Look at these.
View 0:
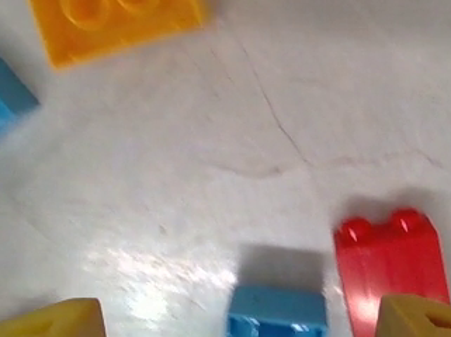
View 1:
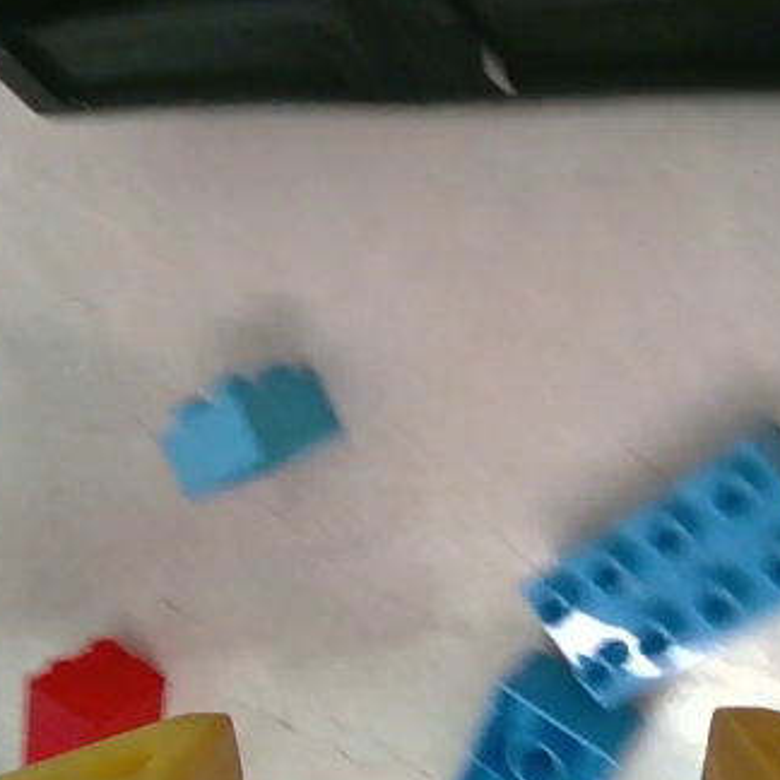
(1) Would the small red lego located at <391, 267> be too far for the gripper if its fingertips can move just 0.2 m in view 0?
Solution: no
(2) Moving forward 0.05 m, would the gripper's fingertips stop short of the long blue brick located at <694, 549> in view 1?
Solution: yes
